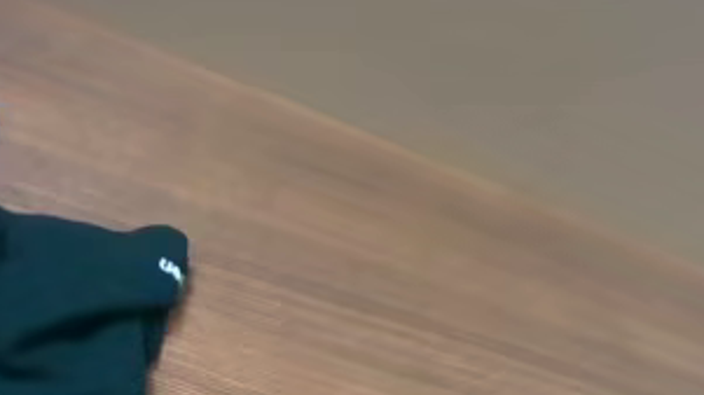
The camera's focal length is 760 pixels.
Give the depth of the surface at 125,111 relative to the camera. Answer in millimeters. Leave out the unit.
512

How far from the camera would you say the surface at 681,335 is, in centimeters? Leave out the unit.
52

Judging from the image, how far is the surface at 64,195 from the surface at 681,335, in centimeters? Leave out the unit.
41

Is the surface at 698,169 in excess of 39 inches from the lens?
no

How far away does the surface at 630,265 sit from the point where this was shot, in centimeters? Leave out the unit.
59

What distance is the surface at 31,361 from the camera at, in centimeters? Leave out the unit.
29

